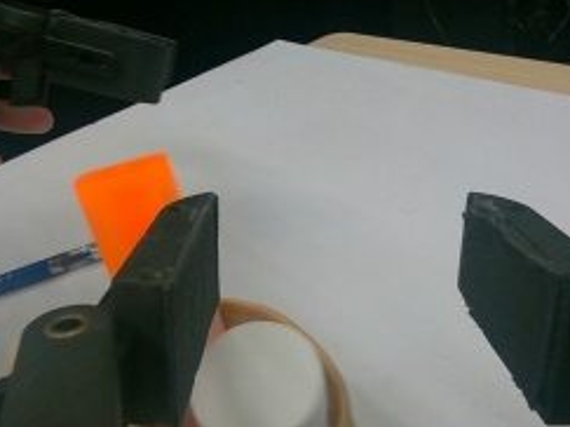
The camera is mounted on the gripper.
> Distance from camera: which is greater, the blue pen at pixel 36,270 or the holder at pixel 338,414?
The blue pen.
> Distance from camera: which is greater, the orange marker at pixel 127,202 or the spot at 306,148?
The spot at 306,148.
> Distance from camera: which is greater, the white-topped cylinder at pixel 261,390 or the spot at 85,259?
The spot at 85,259.
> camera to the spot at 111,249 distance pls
10.9 cm.
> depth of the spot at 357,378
21.3 cm.
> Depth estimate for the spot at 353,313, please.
24.3 cm.
